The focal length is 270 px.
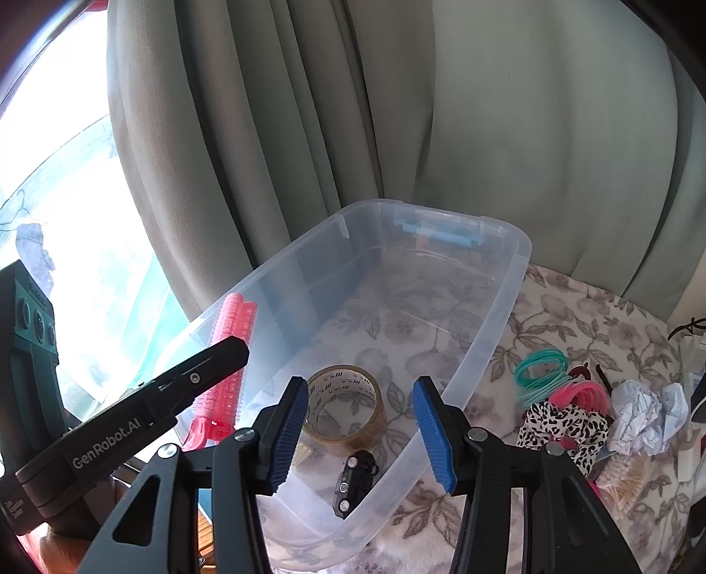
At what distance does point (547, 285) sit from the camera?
37.0cm

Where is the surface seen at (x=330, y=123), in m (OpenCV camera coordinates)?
(-0.044, -0.302, 0.360)

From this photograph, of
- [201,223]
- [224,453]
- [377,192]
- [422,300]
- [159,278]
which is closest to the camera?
[224,453]

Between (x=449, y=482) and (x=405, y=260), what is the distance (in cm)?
28.8

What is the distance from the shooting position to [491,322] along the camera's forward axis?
148 mm

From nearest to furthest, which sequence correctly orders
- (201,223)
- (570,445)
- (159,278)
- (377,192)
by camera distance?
(570,445) → (201,223) → (377,192) → (159,278)

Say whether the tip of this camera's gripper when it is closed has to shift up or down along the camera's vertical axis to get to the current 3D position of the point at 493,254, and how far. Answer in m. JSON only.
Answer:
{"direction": "up", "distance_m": 0.092}

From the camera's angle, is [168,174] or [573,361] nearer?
[168,174]

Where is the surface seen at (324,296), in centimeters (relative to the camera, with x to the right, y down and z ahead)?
(-3.9, -1.8, 32.2)

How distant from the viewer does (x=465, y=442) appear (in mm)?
72

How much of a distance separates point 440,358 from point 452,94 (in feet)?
1.168

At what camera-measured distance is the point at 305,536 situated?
0.650 ft

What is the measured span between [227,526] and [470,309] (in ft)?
1.271

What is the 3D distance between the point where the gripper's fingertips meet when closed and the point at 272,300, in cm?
16.2

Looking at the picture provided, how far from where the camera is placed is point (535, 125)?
0.746 feet

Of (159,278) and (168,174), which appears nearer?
(168,174)

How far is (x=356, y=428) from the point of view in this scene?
0.926 feet

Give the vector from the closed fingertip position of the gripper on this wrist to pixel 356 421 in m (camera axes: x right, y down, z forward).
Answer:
(-0.003, 0.088, 0.159)

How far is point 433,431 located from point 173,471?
0.274ft

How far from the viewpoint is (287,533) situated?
0.201 meters

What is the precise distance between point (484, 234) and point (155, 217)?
330 mm

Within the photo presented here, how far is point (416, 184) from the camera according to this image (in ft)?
1.407

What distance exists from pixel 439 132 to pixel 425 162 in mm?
66

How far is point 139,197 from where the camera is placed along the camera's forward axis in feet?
0.636

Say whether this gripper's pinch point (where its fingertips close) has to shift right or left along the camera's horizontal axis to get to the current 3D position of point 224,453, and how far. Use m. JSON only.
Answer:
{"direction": "left", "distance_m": 0.040}

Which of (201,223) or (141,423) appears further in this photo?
(201,223)

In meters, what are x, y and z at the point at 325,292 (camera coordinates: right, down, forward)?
(-0.038, -0.023, 0.318)
